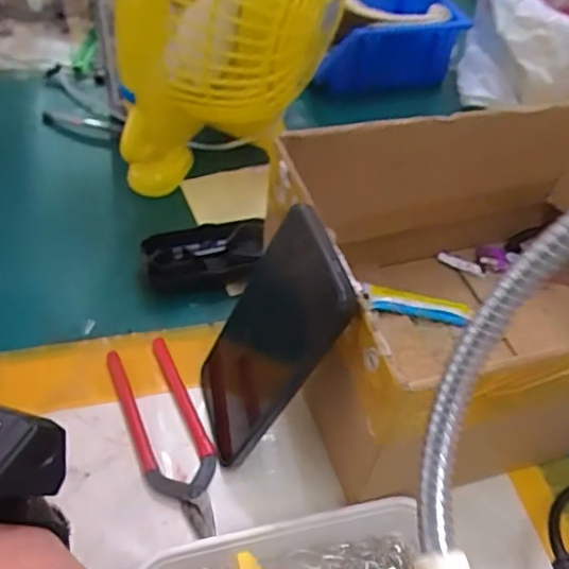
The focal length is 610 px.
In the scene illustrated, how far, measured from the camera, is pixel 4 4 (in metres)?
0.75

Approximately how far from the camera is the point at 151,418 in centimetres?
39.8

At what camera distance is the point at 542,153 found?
1.498ft

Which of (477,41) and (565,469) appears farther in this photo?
(477,41)

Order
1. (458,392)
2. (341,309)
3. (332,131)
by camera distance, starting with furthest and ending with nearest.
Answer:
(332,131)
(341,309)
(458,392)

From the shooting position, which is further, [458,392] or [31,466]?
[31,466]

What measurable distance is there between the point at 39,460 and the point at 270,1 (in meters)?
0.32

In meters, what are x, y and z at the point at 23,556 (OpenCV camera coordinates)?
(-0.100, 0.104, 0.233)

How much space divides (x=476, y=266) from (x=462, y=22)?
0.33 meters

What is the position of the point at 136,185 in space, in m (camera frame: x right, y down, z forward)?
(-0.136, -0.091, 0.557)

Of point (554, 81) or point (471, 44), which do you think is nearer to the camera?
point (554, 81)

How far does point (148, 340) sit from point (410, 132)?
234 mm

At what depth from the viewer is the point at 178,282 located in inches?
18.13

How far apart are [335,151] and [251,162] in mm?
201

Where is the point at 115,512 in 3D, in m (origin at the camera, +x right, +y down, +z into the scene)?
(-0.102, 0.137, 0.366)

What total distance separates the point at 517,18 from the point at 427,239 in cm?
25.6

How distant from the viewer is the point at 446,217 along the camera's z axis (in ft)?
1.60

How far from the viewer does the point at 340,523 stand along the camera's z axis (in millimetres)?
345

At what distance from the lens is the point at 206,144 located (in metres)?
0.59

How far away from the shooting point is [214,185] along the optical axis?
57.6 cm

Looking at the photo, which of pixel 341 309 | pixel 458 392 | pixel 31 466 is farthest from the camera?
pixel 341 309

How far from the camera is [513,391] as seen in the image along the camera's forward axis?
0.29m

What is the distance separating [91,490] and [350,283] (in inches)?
8.34
